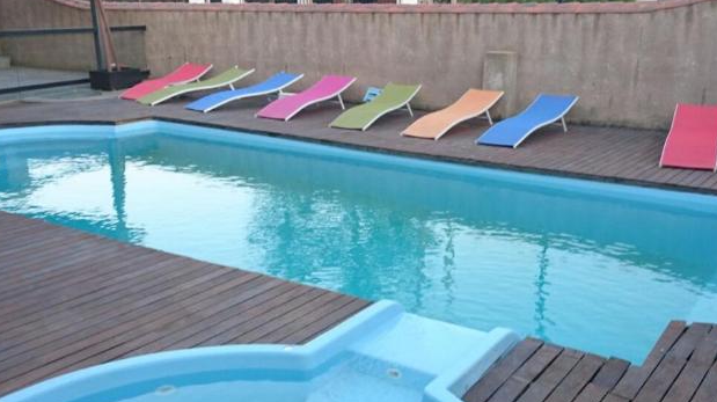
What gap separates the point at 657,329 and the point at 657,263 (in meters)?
1.24

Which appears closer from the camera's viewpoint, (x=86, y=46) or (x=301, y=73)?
(x=301, y=73)

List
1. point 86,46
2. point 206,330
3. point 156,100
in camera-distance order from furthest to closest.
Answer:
point 86,46, point 156,100, point 206,330

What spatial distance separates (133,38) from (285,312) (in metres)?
11.4

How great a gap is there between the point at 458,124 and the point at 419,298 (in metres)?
5.03

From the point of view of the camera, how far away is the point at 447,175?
8.15 metres

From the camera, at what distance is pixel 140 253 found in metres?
5.28

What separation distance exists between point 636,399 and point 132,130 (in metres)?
8.92

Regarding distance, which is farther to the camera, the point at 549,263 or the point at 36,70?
the point at 36,70

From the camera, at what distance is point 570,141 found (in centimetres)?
869

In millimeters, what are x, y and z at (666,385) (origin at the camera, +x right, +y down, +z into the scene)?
(1394, 834, 3152)

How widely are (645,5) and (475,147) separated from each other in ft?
9.73

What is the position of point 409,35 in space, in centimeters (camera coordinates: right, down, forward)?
(78, -248, 1101)

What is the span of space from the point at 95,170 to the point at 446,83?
496cm

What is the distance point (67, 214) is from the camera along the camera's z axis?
287 inches

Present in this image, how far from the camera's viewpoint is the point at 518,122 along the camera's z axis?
9080 millimetres

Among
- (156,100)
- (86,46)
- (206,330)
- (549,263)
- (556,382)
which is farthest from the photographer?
(86,46)

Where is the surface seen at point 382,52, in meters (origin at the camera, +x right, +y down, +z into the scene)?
(0.39, -2.29, 11.38)

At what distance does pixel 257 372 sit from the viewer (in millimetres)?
3701

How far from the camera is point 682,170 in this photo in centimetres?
710

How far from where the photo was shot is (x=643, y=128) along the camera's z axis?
9240 mm

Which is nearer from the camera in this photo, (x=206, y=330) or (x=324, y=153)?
(x=206, y=330)

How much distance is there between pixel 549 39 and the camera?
9.77 metres
